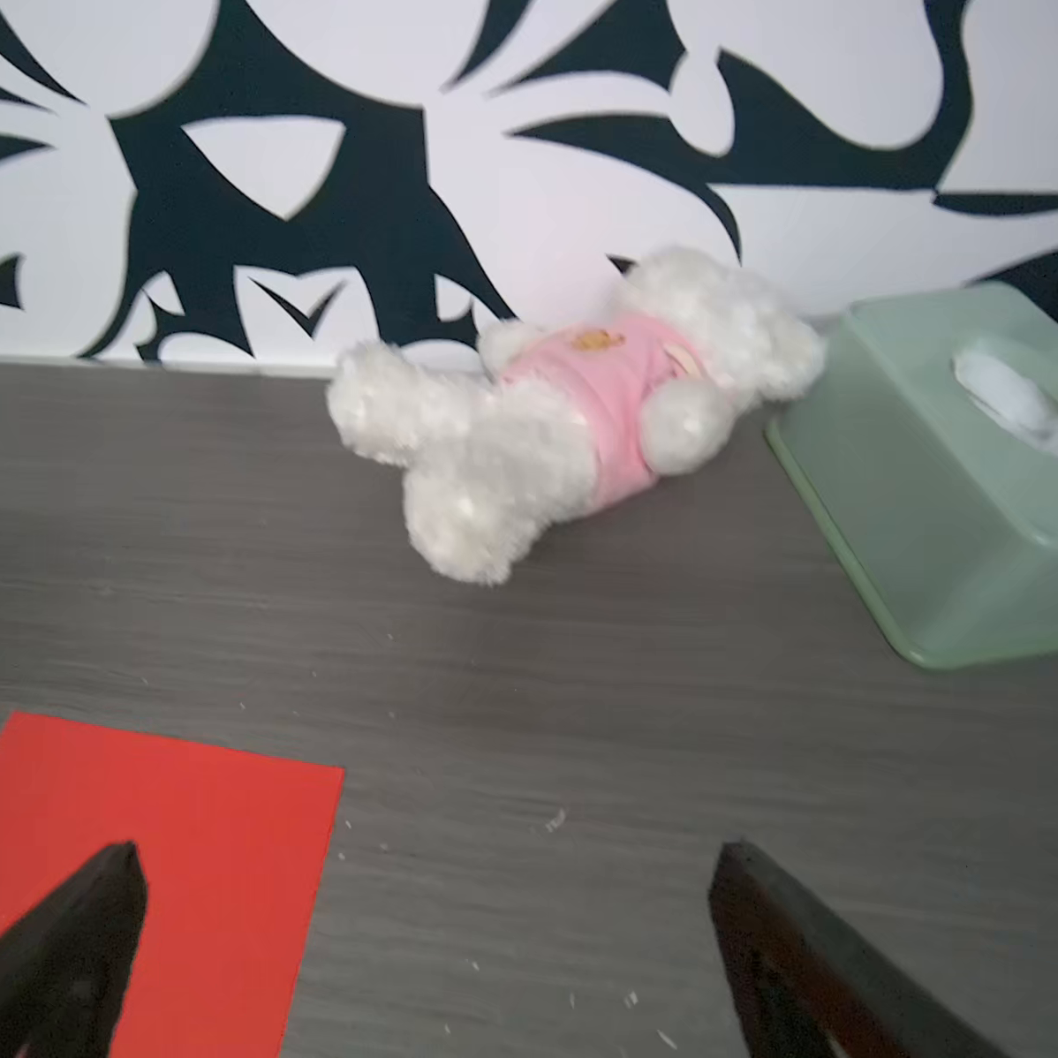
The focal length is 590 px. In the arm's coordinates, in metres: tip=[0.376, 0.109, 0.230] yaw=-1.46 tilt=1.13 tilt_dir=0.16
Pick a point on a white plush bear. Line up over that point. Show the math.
White plush bear: at (604, 408)
Going straight down, the gripper lands at: (498, 976)
Gap right in the image ~ 0.075 m
Gap up in the image ~ 0.238 m
Image right, in the arm's axes = (cos(yaw), sin(yaw)) = (cos(-1.46), sin(-1.46)) = (0.111, -0.994)
Image up, in the arm's axes = (-sin(yaw), cos(yaw)) = (0.994, 0.111)
Move = gap right * image right + gap up * image up = 0.075 * (0.111, -0.994) + 0.238 * (0.994, 0.111) = (0.245, -0.048) m
Goal = tip + move = (0.376, 0.109) + (0.245, -0.048) = (0.621, 0.061) m
Length of the move = sqrt(0.245**2 + (-0.048)**2) = 0.250 m
Lined up to begin with (within 0.02 m)? 0.250 >= 0.02, so no
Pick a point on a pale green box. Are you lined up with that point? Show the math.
Pale green box: at (998, 547)
Going straight down, the gripper lands at: (498, 976)
Gap right in the image ~ 0.247 m
Gap up in the image ~ 0.152 m
Image right, in the arm's axes = (cos(yaw), sin(yaw)) = (cos(-1.46), sin(-1.46)) = (0.111, -0.994)
Image up, in the arm's axes = (-sin(yaw), cos(yaw)) = (0.994, 0.111)
Move = gap right * image right + gap up * image up = 0.247 * (0.111, -0.994) + 0.152 * (0.994, 0.111) = (0.179, -0.229) m
Goal = tip + move = (0.376, 0.109) + (0.179, -0.229) = (0.555, -0.120) m
Length of the move = sqrt(0.179**2 + (-0.229)**2) = 0.291 m
Lined up (within 0.02 m)? 0.291 >= 0.02, so no
